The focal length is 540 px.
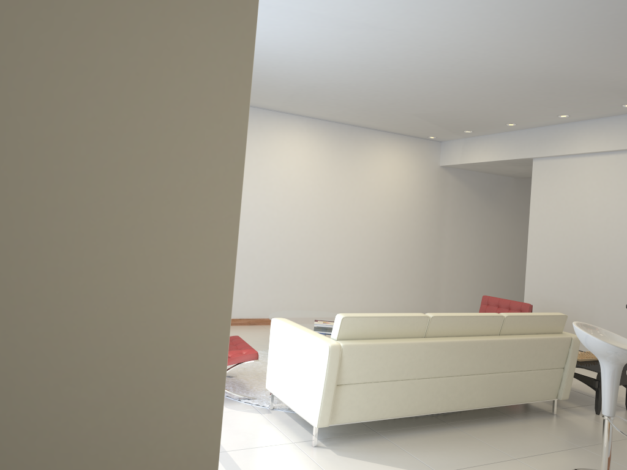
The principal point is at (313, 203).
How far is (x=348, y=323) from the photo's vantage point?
375 cm

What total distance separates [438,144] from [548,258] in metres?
2.92

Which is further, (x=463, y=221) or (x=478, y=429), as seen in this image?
(x=463, y=221)

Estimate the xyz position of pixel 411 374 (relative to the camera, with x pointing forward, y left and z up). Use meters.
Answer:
(3.99, -0.72, -1.26)

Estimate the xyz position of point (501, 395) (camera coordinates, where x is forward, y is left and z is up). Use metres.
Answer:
(4.49, -1.56, -1.59)

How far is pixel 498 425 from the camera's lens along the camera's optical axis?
4485 mm

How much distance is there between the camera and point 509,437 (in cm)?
422

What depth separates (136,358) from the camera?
1.56 m

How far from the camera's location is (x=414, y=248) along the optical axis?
9331 mm

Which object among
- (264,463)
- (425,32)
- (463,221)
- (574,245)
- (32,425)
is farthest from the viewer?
(463,221)

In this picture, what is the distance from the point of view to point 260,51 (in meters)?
5.36

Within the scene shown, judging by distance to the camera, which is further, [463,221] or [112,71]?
[463,221]

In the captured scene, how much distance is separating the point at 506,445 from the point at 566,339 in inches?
46.4

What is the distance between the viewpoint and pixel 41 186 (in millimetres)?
1444

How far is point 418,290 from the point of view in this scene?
9377mm

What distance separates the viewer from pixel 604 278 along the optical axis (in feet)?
22.3

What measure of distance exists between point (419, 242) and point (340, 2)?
236 inches

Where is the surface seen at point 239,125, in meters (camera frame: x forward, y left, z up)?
(1.70, 0.23, 0.24)

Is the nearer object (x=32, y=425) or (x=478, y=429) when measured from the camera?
(x=32, y=425)

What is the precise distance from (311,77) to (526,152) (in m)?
3.68

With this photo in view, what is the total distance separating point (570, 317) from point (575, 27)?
4378mm

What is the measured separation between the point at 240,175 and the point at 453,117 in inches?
252

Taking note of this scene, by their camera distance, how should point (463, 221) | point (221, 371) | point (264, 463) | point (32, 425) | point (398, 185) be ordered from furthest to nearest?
point (463, 221) > point (398, 185) > point (264, 463) > point (221, 371) > point (32, 425)
